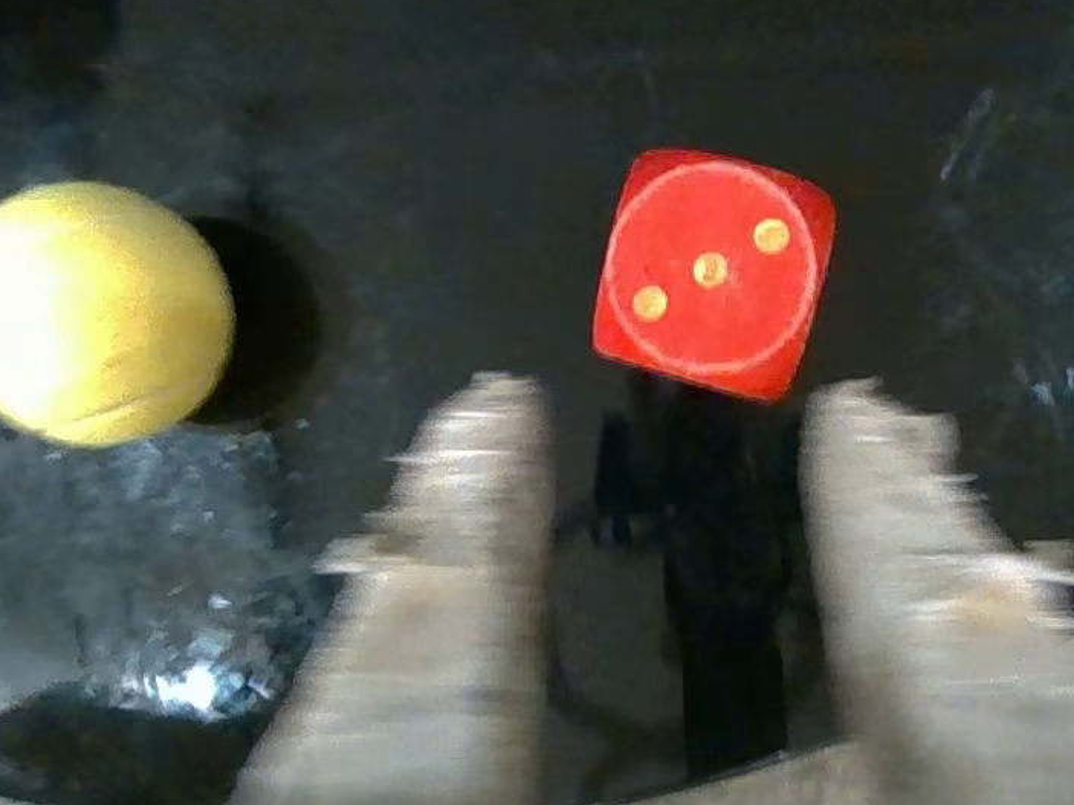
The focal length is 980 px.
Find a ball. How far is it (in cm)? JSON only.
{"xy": [87, 312], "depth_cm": 23.2}
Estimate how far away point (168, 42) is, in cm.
28.2
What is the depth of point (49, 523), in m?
0.298
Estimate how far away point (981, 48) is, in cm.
25.8
